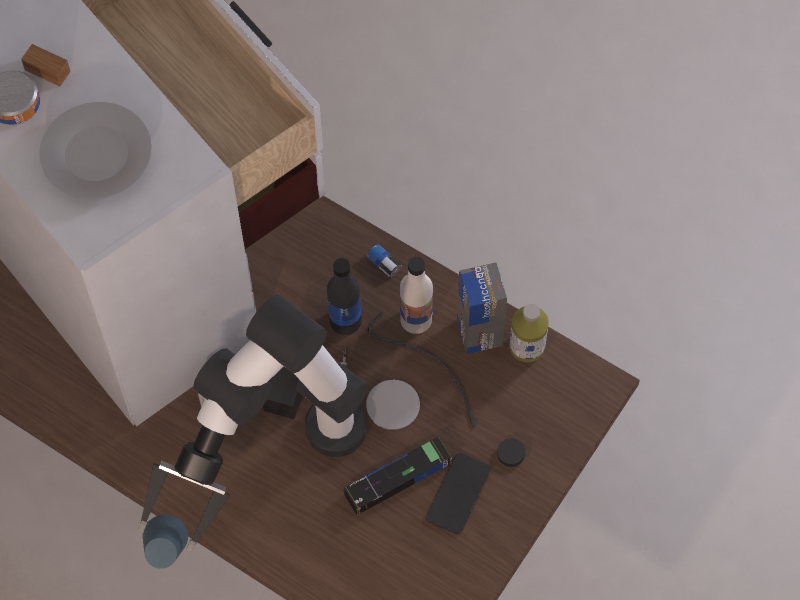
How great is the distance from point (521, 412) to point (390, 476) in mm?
279

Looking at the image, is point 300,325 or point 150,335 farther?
point 150,335

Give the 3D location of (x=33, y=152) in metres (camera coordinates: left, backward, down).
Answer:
(0.582, -3.126, -0.234)

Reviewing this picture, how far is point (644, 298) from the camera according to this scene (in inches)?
180.63

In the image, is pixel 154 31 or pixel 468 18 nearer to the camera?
pixel 154 31

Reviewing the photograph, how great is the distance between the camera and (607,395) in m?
3.630

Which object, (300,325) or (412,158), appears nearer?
(300,325)

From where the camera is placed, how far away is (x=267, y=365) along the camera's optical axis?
3.063 m

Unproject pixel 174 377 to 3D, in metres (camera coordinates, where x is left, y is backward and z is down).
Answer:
(0.408, -3.557, 0.140)

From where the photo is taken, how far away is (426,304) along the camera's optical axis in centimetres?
358.6

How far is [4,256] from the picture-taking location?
3686 millimetres

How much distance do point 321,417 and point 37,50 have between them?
82.0 centimetres

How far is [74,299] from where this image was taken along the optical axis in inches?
128.78

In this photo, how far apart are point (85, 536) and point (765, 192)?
179.0 cm

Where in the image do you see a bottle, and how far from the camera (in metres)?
[416, 298], 3.556 metres

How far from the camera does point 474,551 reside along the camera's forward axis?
3.501m

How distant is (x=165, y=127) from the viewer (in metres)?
3.145

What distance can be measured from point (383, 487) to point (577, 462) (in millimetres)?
358
